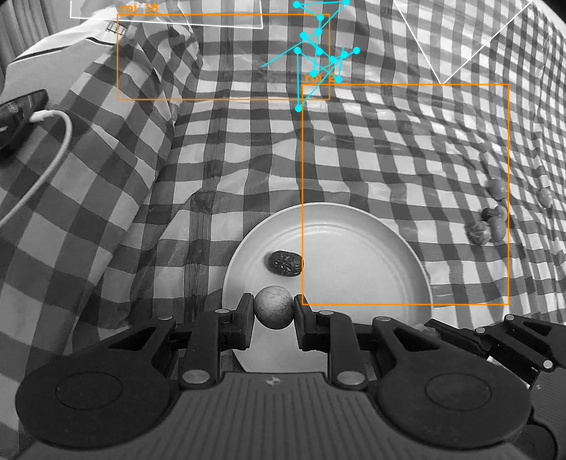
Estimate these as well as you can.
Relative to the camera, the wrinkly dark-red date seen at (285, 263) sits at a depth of 9.2 in.
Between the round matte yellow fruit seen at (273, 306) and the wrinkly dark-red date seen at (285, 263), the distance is 4.1 in.
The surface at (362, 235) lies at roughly 10.4 in from the camera.
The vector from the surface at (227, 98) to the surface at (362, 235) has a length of 11.7 in.
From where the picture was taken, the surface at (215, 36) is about 14.0 in away.
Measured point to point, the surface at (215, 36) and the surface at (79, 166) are 14.0 in apart.
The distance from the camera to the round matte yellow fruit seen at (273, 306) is 5.1 in.
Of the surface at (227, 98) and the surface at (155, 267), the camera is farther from the surface at (227, 98).
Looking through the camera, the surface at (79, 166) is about 6.5 in away.
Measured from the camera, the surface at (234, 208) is 10.7 in away.
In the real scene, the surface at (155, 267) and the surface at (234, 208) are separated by 4.0 in, point to point.
